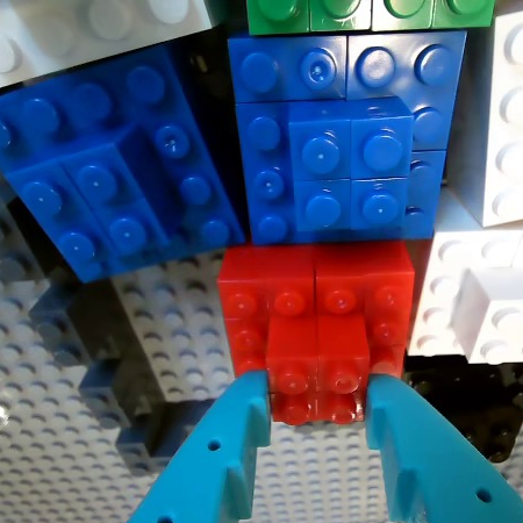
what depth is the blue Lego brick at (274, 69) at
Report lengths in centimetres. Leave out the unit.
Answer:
5.4
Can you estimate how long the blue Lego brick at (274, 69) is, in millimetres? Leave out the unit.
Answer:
15
